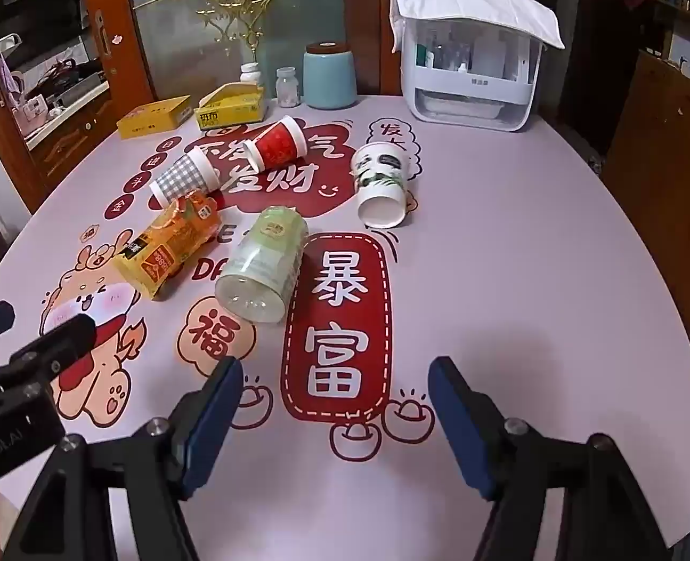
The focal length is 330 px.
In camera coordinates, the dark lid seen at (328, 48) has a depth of 0.508 m.
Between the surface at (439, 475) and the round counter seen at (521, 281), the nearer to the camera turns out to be the surface at (439, 475).
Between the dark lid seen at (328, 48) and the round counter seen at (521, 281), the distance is 0.530 m.
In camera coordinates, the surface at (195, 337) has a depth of 0.284 m.
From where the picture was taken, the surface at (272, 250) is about 0.271 m away.
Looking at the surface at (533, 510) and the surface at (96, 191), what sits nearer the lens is the surface at (533, 510).
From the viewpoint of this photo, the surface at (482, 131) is 0.542 m away.
